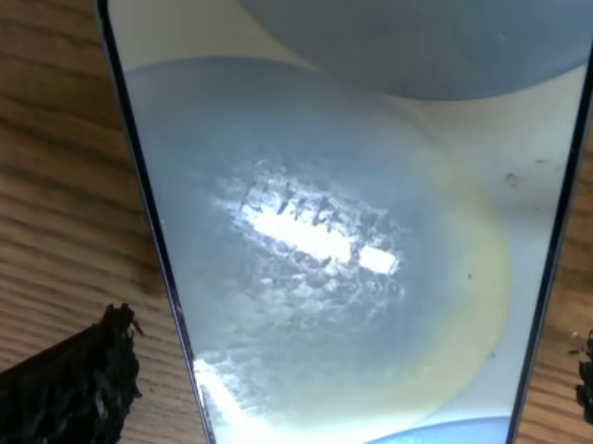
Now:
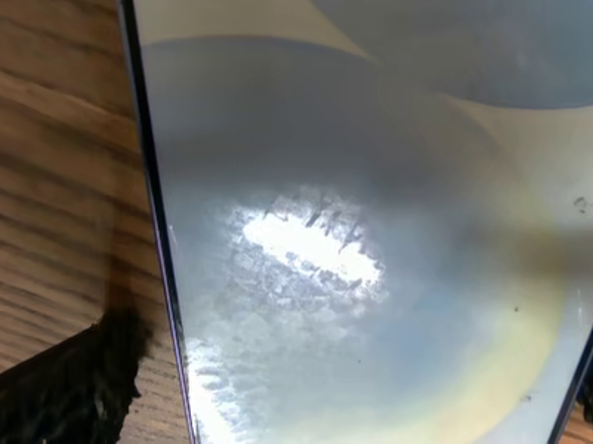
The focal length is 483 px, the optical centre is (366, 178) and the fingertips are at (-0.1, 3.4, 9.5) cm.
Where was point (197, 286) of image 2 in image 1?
[190, 273]
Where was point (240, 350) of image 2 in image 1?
[233, 326]
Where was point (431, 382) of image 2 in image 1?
[406, 345]
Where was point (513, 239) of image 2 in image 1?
[458, 213]
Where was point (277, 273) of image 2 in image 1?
[257, 256]
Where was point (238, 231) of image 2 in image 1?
[220, 222]
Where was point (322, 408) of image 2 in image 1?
[312, 375]
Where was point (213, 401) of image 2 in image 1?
[216, 374]
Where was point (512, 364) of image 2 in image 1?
[474, 326]
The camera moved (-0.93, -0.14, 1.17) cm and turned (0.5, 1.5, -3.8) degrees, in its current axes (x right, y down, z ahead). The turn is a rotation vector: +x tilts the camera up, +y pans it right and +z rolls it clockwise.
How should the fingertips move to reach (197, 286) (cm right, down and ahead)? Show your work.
Match in image 1: (190, 273)
Lens distortion: small
Corrected for the turn = (190, 273) rotated by (-0.5, -1.5, 3.8) degrees = (169, 266)
Shift in x = 169 − 197 = -28 px
Pixels from centre = 169 − 366 = -197 px
Depth = (focal length × move right − pixels from centre × move ahead) ÷ shift = (483 × (-0.93) − (-197) × 1.17) ÷ (-28) = (-449.19 − (-230.49)) ÷ (-28) = -218.7 ÷ (-28) = 7.8 cm
Right of the camera = (x − centre x) × depth ÷ focal length = (197 − 366) × 7.8 ÷ 483 = -2.7 cm
Down from the camera = (y − centre y) × depth ÷ focal length = (286 − 178) × 7.8 ÷ 483 = 1.7 cm
From the fingertips = (right, down, depth) − fingertips = (-2.7, 1.7, 7.8) − (-0.1, 3.4, 9.5) = (-2.6, -1.7, -1.7) cm
Between the fingers? no
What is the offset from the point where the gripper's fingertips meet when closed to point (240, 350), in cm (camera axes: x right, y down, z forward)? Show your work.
Match in image 1: (233, 326)
Lens distortion: small
Corrected for the turn = (233, 326) rotated by (-0.5, -1.5, 3.8) degrees = (209, 322)
Shift in x = 209 − 240 = -31 px
Pixels from centre = 209 − 366 = -157 px
Depth = (focal length × move right − pixels from centre × move ahead) ÷ shift = (483 × (-0.93) − (-157) × 1.17) ÷ (-31) = (-449.19 − (-183.69)) ÷ (-31) = -265.5 ÷ (-31) = 8.6 cm
Right of the camera = (x − centre x) × depth ÷ focal length = (240 − 366) × 8.6 ÷ 483 = -2.2 cm
Down from the camera = (y − centre y) × depth ÷ focal length = (350 − 178) × 8.6 ÷ 483 = 3.1 cm
From the fingertips = (right, down, depth) − fingertips = (-2.2, 3.1, 8.6) − (-0.1, 3.4, 9.5) = (-2.1, -0.3, -0.9) cm
Between the fingers? maybe
